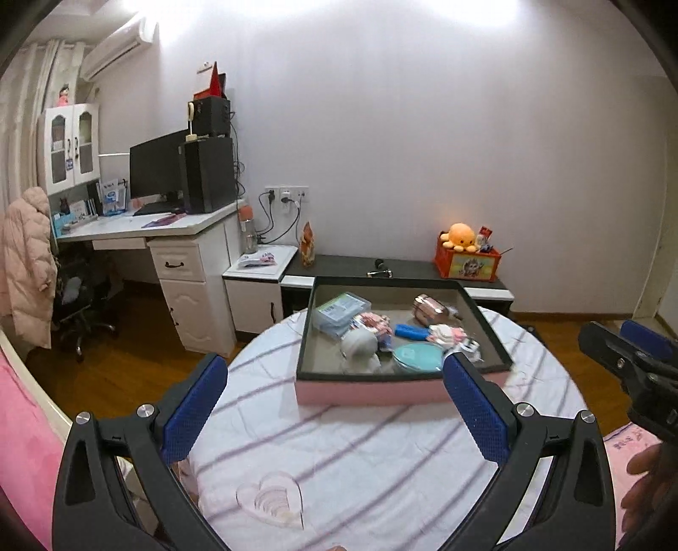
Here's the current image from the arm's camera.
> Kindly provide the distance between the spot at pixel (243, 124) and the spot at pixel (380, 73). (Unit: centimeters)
79.3 cm
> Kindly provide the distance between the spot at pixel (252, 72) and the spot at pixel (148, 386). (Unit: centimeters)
178.2 cm
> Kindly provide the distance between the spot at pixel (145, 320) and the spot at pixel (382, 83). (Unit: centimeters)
210.8 cm
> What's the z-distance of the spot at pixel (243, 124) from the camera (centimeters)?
121.0 cm
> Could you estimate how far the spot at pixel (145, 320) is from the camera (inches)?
59.2 in
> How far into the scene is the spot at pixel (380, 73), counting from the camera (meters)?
1.020 m
